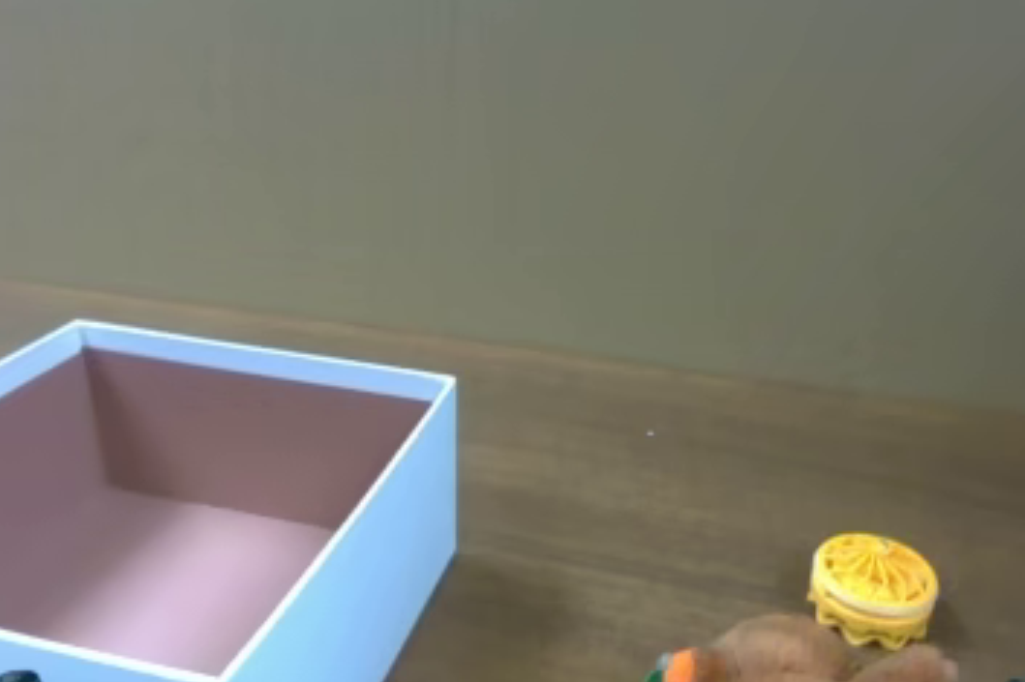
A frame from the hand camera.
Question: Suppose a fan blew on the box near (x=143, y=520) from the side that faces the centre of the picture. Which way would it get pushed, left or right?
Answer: left

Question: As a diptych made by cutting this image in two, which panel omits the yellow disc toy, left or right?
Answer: left

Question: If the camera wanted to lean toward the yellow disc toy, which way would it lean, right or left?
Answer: right

